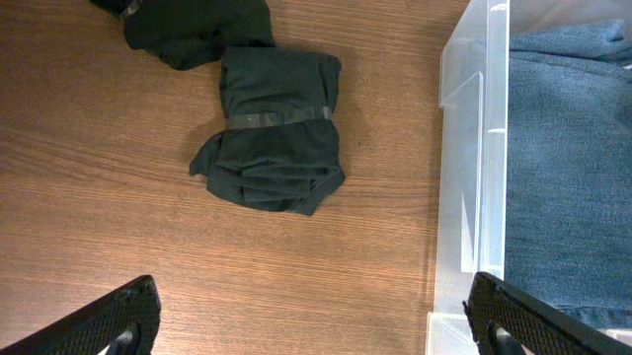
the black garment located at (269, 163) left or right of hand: left
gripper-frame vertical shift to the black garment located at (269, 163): 0.042 m down
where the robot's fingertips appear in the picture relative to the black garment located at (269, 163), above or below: below
